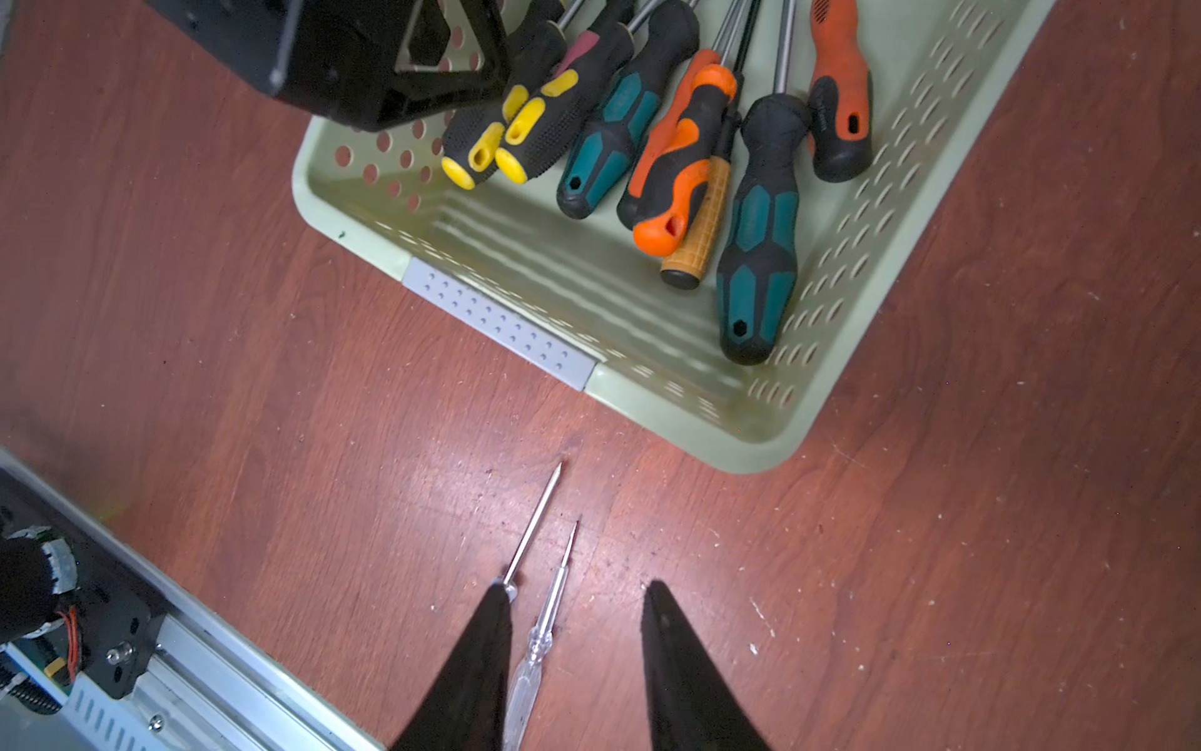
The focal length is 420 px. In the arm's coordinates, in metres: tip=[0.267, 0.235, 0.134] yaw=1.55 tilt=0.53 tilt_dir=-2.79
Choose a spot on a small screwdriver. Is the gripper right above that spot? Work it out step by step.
Small screwdriver: pixel (840, 92)
Going straight down, the gripper lands at: (637, 484)
Offset right in the image: about 0.087 m
Offset up in the image: about 0.164 m
Image right, in the arm's axes = (cos(yaw), sin(yaw)) = (cos(1.55), sin(1.55)) = (0.021, 1.000)
Image up, in the arm's axes = (-sin(yaw), cos(yaw)) = (-1.000, 0.021)
Move = offset right * image right + offset up * image up = 0.087 * (0.021, 1.000) + 0.164 * (-1.000, 0.021) = (-0.162, 0.090) m
Target = tip + move = (0.267, 0.235) + (-0.162, 0.090) = (0.105, 0.325) m
Distance to move = sqrt((-0.162)^2 + 0.090^2) = 0.185 m
Lined up (within 0.02 m)? 0.185 >= 0.02, so no
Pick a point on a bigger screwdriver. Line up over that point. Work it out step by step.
Bigger screwdriver: pixel (544, 129)
Going straight down, the gripper lands at: (637, 484)
Offset right in the image: about -0.038 m
Offset up in the image: about 0.154 m
Image right, in the arm's axes = (cos(yaw), sin(yaw)) = (cos(1.55), sin(1.55)) = (0.021, 1.000)
Image up, in the arm's axes = (-sin(yaw), cos(yaw)) = (-1.000, 0.021)
Move = offset right * image right + offset up * image up = -0.038 * (0.021, 1.000) + 0.154 * (-1.000, 0.021) = (-0.155, -0.035) m
Target = tip + move = (0.267, 0.235) + (-0.155, -0.035) = (0.112, 0.200) m
Distance to move = sqrt((-0.155)^2 + (-0.035)^2) = 0.159 m
Lined up already (within 0.02 m)? 0.159 >= 0.02, so no
